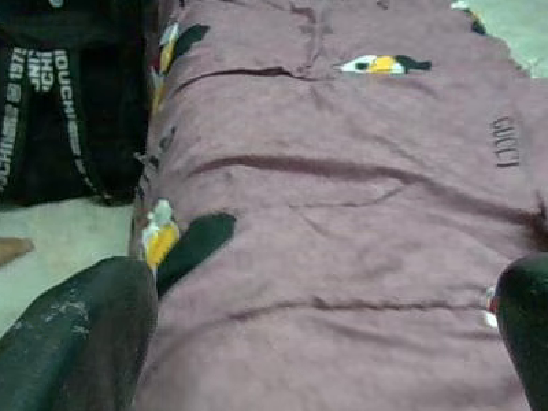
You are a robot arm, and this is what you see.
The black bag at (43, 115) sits 1047 mm from the camera.
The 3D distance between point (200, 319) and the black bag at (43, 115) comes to 809 mm.
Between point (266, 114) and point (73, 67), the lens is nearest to point (266, 114).
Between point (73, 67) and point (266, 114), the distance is 571 mm.
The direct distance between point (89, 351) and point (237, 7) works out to 914 mm.
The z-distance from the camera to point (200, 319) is 371 mm.
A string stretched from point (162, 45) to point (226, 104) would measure 397 mm.
